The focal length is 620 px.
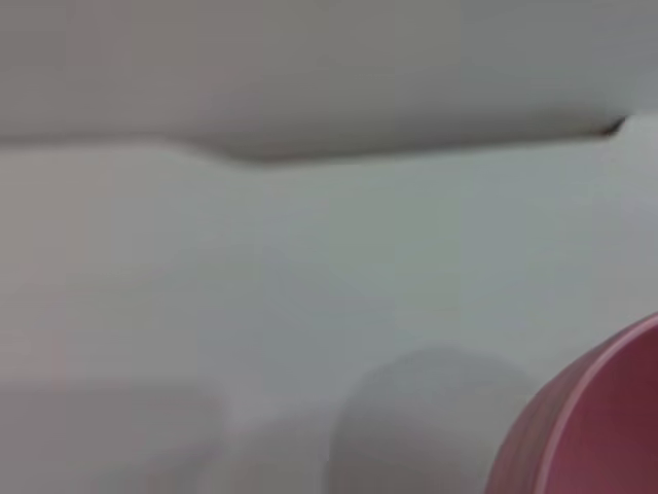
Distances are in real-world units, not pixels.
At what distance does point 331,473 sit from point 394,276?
111mm

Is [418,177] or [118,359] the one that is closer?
[118,359]

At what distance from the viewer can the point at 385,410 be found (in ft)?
0.909

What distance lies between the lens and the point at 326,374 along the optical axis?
0.281 metres

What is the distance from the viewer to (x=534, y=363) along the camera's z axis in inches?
12.45

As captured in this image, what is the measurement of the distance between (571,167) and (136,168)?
0.929 feet

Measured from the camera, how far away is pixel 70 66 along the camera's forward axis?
28.7cm

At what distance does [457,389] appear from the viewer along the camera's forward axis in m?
0.294

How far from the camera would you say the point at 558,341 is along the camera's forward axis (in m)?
0.330

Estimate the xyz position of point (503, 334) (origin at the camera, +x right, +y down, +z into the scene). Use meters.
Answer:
(0.093, 0.044, 0.323)

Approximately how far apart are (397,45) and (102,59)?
0.150 metres

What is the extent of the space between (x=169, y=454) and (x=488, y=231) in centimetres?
21.9

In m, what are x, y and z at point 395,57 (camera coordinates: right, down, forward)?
(0.040, -0.106, 0.345)

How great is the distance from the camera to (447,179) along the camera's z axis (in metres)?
0.386

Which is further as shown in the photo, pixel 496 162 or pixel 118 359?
pixel 496 162

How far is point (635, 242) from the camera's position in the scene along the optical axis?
0.396m

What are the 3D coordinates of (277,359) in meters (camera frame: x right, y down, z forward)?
(-0.020, 0.049, 0.279)

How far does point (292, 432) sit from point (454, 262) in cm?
13.8

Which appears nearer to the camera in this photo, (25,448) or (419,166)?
(25,448)

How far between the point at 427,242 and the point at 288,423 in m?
0.137

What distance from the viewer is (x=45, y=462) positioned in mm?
233
